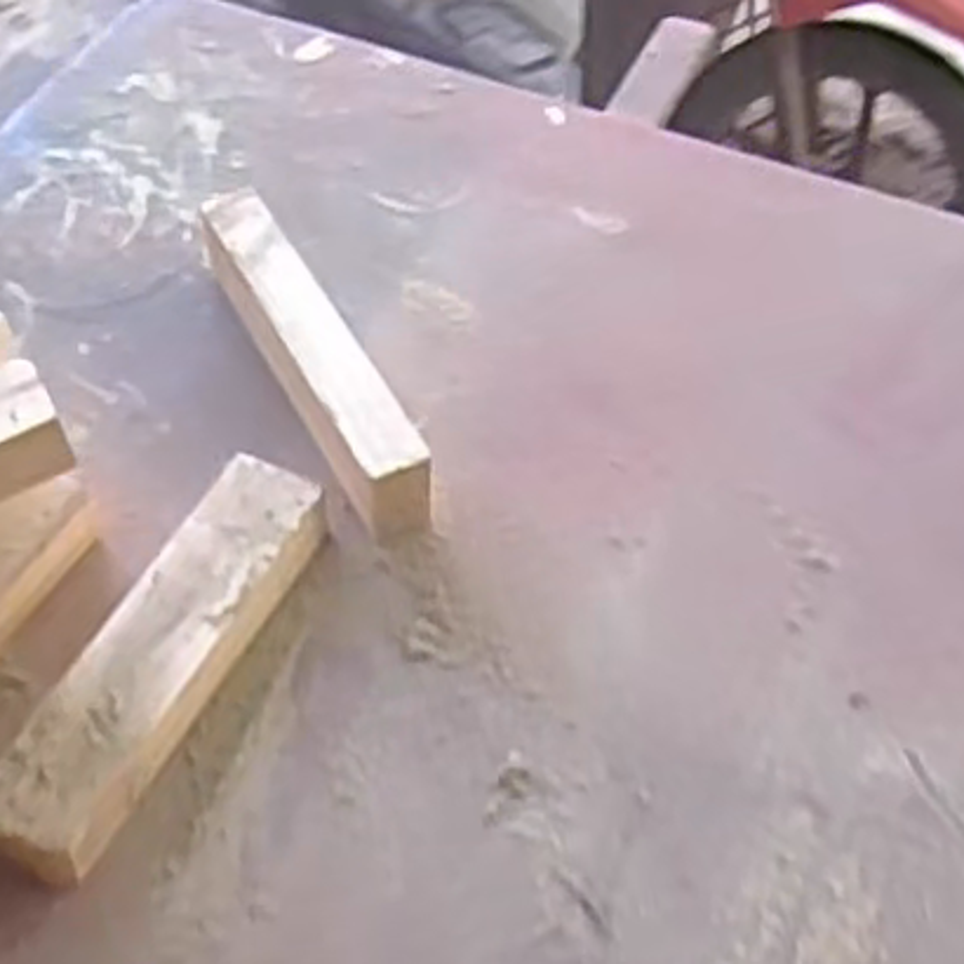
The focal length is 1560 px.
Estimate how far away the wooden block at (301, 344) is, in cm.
92.5
